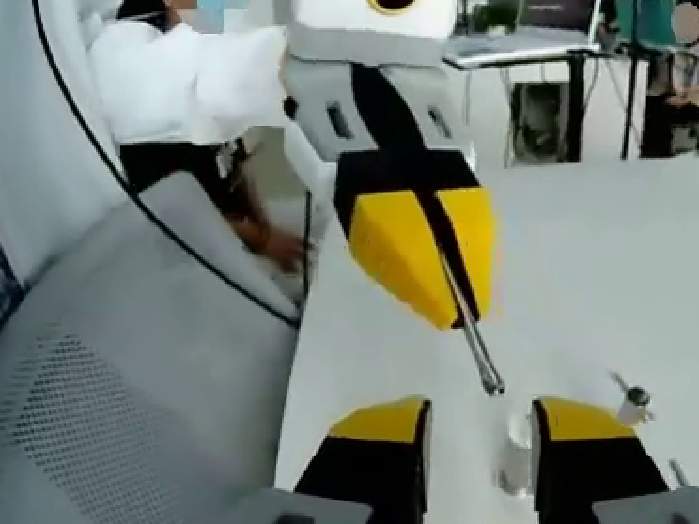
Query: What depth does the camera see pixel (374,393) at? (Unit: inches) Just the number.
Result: 11.0
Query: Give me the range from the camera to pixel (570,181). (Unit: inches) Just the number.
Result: 19.0
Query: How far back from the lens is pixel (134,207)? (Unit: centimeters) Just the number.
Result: 27.1
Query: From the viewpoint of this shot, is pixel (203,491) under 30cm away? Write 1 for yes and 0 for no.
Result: 1
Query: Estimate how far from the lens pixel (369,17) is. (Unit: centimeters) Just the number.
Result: 14.8
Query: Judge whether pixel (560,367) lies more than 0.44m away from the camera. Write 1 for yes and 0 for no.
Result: 0
